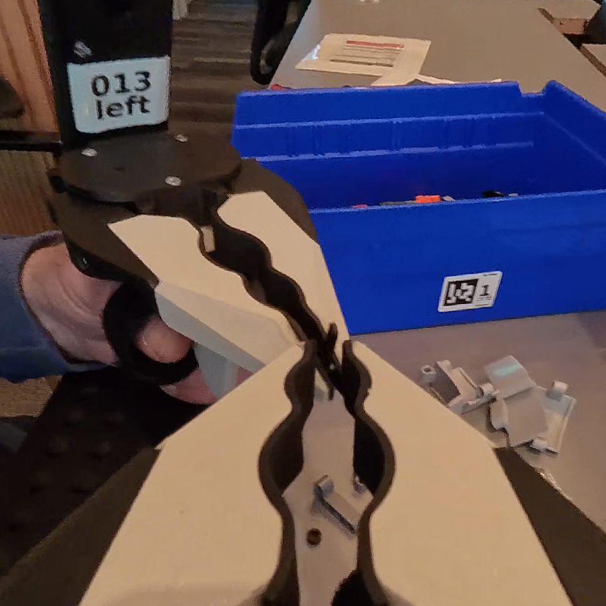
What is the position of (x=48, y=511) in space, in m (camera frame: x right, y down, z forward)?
(-0.121, 0.102, 0.248)

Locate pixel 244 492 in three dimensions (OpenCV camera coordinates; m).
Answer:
(-0.009, 0.031, 0.081)

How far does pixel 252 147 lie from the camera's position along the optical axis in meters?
0.50

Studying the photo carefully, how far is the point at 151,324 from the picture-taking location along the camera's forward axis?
212 millimetres

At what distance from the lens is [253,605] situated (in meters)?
0.06

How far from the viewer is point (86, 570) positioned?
68mm

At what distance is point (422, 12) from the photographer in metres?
1.44

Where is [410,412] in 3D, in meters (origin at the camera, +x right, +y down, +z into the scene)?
(0.021, 0.022, 0.101)

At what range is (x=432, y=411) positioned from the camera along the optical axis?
0.10 m

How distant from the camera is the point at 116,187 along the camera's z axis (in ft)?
0.71

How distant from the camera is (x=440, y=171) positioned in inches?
20.88

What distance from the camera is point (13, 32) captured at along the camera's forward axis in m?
0.55
